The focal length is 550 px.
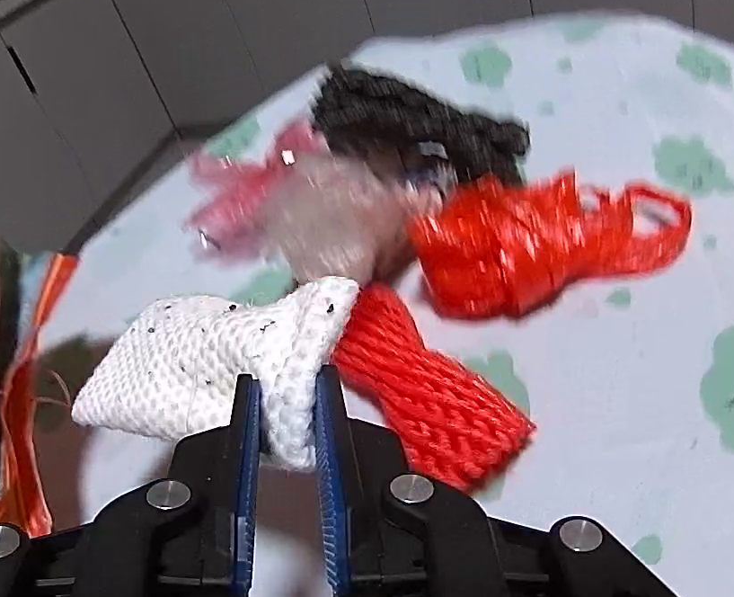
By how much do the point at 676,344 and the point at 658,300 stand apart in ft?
0.087

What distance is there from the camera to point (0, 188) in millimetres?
1190

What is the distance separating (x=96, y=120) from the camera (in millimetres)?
1476

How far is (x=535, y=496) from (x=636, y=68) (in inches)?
13.18

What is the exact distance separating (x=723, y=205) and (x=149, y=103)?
180.7cm

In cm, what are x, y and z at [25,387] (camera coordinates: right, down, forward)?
(-12.9, 3.7, 18.3)

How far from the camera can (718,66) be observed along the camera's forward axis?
337mm

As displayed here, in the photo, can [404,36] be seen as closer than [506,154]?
No

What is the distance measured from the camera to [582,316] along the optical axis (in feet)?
0.793

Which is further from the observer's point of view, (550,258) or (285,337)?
(550,258)

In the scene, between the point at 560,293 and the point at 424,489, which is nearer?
the point at 424,489

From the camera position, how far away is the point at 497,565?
0.067 meters

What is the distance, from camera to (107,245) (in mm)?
362

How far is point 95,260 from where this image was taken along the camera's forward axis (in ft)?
1.160

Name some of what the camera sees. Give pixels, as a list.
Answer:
- red mesh bag (538, 244)
- white foam net sleeve (215, 369)

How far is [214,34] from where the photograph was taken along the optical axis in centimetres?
148.6

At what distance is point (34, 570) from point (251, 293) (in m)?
0.247

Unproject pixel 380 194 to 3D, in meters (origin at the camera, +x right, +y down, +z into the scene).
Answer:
(0.006, -0.045, 0.240)
